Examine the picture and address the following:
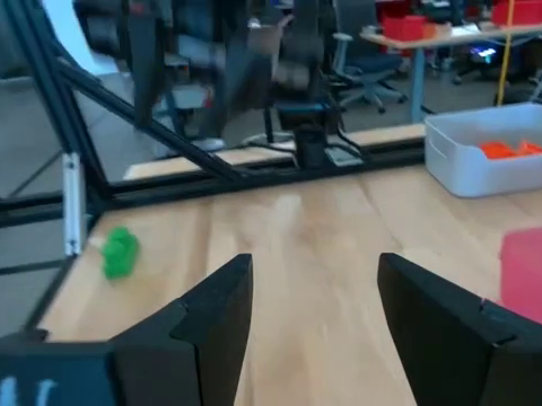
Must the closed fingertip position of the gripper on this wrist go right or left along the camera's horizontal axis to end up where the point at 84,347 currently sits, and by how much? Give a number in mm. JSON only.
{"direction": "left", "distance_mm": 31}

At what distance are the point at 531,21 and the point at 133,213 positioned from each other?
2.486 meters

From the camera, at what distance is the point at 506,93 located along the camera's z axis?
2921 millimetres

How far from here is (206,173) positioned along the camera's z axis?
0.618 metres

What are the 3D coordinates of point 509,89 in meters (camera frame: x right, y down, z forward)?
(1.989, -0.945, 2.987)

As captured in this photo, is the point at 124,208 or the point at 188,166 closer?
the point at 124,208

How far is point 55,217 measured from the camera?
592mm

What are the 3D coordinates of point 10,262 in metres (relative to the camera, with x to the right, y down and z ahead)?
(-0.357, 0.081, 0.508)

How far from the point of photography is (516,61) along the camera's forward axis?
3.315 meters

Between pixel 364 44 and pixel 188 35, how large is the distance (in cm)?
318.8

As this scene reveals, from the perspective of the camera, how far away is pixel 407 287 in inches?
3.37

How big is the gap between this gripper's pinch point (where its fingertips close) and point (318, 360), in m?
0.236

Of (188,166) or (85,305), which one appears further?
(188,166)

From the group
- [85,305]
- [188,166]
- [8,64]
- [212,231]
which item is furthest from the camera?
[8,64]

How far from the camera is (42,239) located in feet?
1.796

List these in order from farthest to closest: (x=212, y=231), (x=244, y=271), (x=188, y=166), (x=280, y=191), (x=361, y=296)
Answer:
(x=188, y=166) > (x=280, y=191) > (x=212, y=231) > (x=361, y=296) > (x=244, y=271)

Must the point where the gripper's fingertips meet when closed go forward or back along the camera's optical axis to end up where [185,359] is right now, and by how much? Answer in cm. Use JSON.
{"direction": "back", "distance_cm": 5.5}

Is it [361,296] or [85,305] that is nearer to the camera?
[361,296]

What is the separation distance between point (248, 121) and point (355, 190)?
285.1cm

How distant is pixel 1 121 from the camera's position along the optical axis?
4.126 m

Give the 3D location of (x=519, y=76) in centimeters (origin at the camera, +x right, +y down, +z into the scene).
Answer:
(231.3, -118.0, 332.7)

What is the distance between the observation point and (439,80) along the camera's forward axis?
12.013ft

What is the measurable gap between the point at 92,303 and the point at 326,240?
0.282 metres

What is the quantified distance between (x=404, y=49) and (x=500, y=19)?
23.65 inches

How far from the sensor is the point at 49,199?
0.620 m

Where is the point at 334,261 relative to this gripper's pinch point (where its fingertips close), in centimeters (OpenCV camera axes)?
(6.0, 4.8, 31.2)

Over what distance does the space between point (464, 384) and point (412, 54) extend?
2544mm
